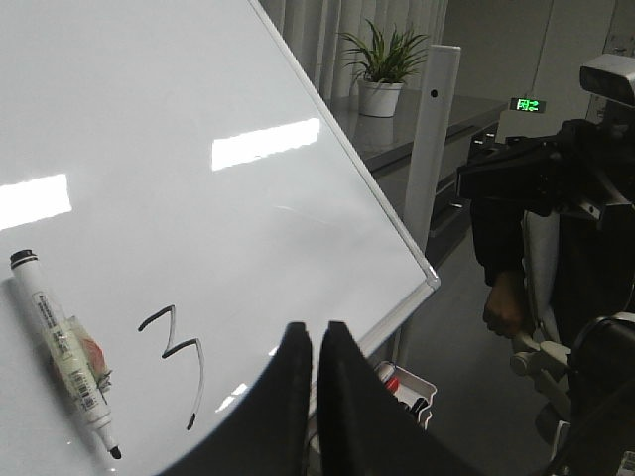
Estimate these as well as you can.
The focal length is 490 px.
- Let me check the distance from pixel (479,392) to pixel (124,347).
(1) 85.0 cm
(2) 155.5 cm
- 2
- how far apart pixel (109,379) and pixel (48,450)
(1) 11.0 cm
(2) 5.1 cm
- 2
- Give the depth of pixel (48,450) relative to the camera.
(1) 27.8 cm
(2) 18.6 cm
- 1
